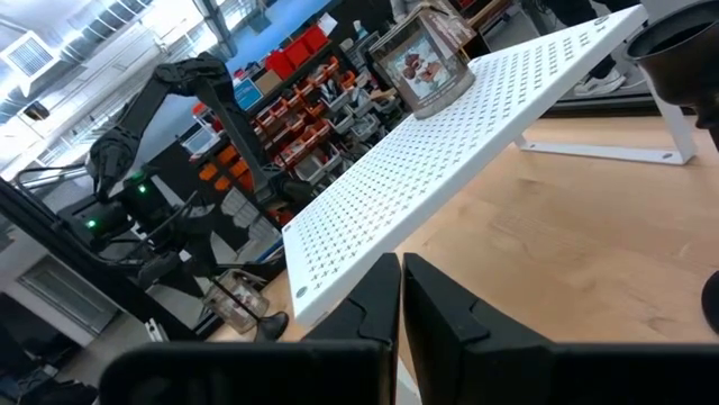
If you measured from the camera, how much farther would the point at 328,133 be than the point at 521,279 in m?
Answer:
2.04 m
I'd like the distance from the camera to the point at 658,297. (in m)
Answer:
0.23 m
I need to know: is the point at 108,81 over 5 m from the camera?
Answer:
No
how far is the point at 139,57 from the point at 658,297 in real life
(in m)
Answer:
4.40 m
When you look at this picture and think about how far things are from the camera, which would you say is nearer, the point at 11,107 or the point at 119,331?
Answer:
The point at 11,107
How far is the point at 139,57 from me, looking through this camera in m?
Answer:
3.59 m
